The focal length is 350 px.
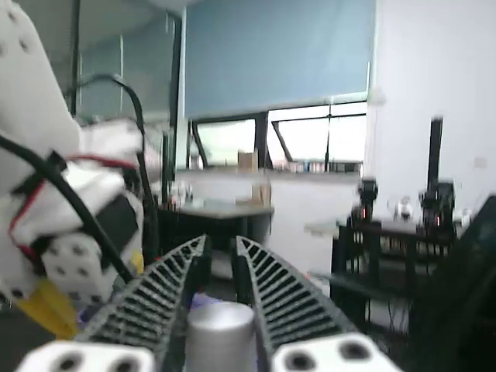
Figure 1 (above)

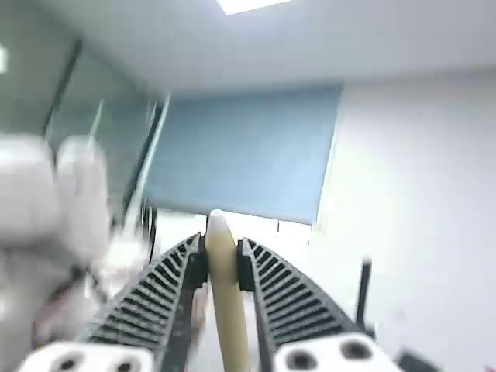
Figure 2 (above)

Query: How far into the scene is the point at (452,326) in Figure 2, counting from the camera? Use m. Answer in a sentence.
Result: Relative to the camera, the point at (452,326) in Figure 2 sits at a depth of 1.56 meters.
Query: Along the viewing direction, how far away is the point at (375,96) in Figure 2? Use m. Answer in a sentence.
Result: Relative to the camera, the point at (375,96) in Figure 2 sits at a depth of 2.04 meters.
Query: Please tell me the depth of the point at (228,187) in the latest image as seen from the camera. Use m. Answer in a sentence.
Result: Seen from the camera, the point at (228,187) in the latest image lies at a depth of 2.63 meters.
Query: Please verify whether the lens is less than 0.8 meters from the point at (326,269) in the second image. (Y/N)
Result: N
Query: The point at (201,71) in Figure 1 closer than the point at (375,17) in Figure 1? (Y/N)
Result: N
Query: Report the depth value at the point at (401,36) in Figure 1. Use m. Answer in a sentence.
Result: Seen from the camera, the point at (401,36) in Figure 1 lies at a depth of 2.01 meters.
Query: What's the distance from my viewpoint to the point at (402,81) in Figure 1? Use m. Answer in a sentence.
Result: The z-distance from the camera to the point at (402,81) in Figure 1 is 2.01 meters.
